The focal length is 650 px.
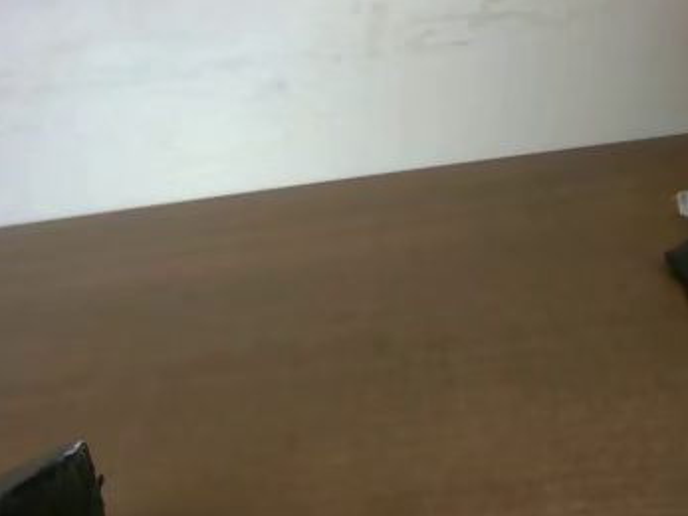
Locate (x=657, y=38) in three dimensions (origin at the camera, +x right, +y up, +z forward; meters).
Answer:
(0.282, 0.198, 0.551)

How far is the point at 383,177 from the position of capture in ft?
2.009

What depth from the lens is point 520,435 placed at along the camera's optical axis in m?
0.316

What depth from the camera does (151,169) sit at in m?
0.631

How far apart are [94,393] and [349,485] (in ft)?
0.601

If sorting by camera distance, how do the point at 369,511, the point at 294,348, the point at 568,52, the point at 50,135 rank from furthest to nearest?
the point at 50,135, the point at 568,52, the point at 294,348, the point at 369,511

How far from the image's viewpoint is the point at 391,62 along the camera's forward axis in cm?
57.1

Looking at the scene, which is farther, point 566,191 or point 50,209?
point 50,209

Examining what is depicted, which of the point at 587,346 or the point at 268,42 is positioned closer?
the point at 587,346

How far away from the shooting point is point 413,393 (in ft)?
1.167

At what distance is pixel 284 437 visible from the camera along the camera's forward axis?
1.132 ft

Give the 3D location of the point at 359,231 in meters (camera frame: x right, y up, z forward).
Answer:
(0.014, 0.022, 0.528)

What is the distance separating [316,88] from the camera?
1.920ft

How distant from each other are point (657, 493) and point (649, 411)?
50 mm

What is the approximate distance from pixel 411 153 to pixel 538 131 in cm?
12.3

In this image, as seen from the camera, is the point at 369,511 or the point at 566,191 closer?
the point at 369,511

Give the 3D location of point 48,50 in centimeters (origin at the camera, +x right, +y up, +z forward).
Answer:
(-25.6, 18.1, 57.7)

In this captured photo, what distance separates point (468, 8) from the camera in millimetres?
545

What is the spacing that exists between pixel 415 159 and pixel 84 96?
1.010 ft

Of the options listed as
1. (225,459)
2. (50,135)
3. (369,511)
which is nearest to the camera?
(369,511)

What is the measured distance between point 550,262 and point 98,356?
31.2cm

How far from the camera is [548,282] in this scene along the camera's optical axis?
1.388ft

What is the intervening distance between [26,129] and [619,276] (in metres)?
0.532
